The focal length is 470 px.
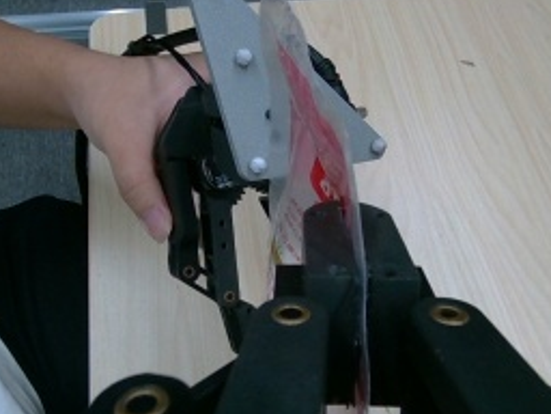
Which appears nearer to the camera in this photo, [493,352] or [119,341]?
[493,352]

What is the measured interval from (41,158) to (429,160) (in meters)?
0.965

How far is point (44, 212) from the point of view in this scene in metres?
0.490

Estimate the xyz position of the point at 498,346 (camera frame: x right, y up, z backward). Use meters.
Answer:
(0.031, -0.019, -0.062)

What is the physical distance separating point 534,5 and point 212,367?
0.515m

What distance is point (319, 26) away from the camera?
487 millimetres

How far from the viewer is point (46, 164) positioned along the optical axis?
110.0 centimetres

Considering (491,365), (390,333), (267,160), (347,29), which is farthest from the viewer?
(347,29)

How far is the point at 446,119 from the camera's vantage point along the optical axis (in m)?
0.441

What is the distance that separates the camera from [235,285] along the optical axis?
0.219 m

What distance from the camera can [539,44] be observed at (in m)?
0.488

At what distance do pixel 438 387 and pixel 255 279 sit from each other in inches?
12.21

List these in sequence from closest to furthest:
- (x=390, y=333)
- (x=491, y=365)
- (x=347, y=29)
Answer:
(x=491, y=365)
(x=390, y=333)
(x=347, y=29)

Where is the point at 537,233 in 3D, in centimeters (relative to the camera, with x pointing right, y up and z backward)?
(22.6, -2.3, -39.1)

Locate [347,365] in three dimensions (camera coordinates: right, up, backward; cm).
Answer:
(1.3, -2.8, -8.1)

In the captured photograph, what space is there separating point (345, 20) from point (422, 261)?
0.895ft

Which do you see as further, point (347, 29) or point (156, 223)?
point (347, 29)

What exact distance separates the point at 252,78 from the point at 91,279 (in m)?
0.257

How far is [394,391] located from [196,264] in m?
0.147

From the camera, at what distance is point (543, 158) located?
425mm

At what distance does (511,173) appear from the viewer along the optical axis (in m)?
0.416

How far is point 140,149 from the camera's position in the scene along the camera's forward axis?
22.0 centimetres

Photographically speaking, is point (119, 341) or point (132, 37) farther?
point (132, 37)
